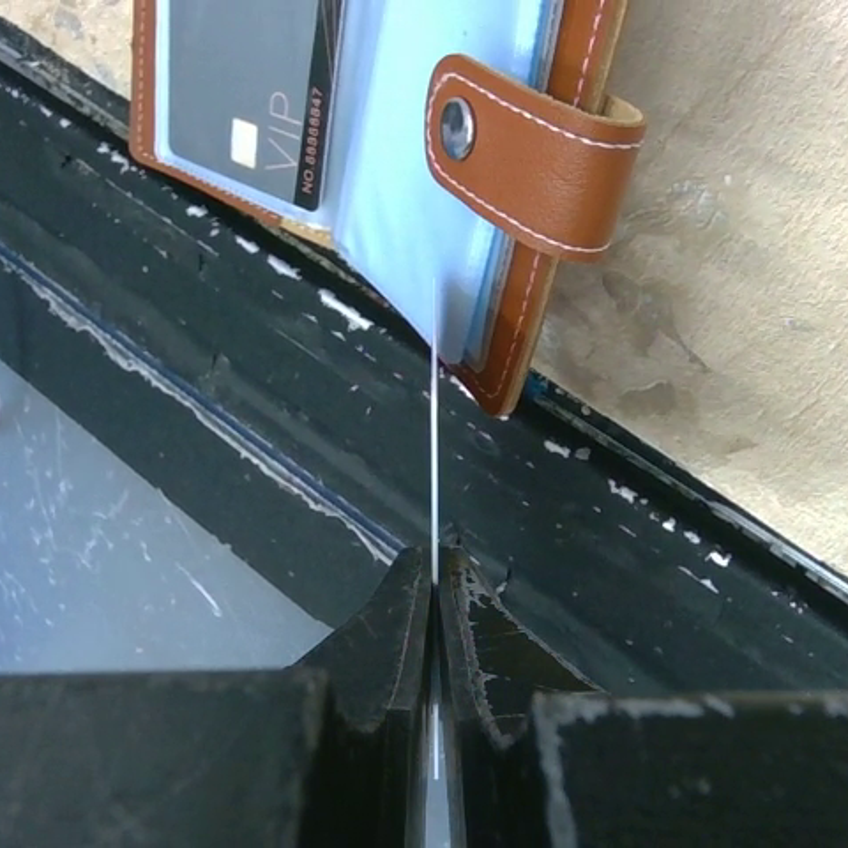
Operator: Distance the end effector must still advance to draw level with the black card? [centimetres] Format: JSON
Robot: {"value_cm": 11.0}
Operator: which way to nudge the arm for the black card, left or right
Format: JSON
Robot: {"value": "left"}
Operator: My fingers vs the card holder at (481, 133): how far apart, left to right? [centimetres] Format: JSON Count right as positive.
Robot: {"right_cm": 0.7}
